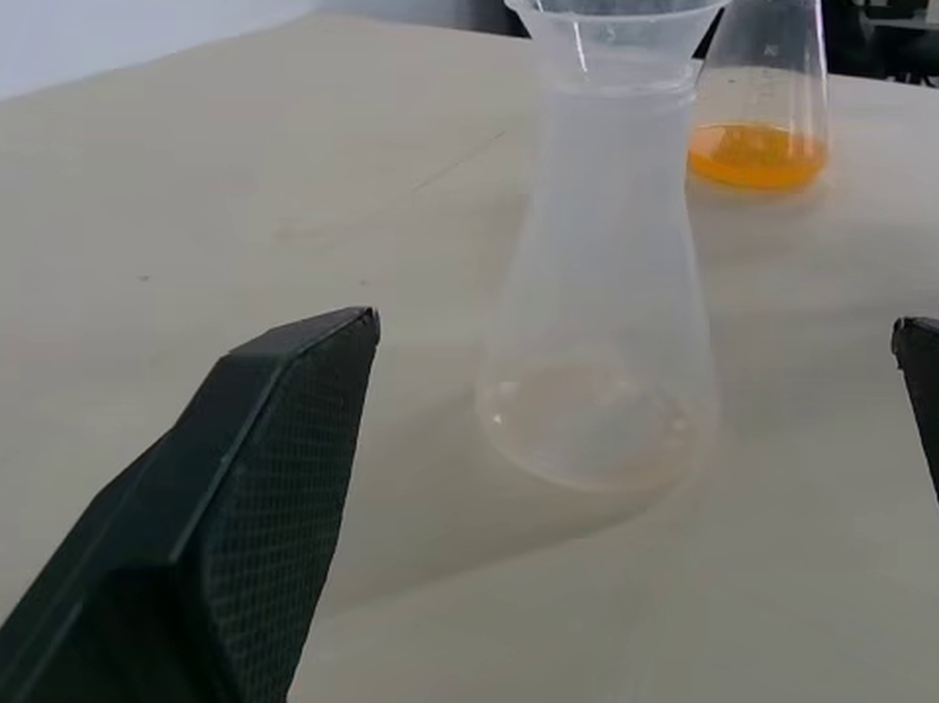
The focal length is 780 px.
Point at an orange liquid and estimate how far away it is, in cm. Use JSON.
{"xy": [755, 155], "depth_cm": 43.8}
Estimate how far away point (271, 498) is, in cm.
6.8
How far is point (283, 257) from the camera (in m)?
0.389
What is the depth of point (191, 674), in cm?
6.0
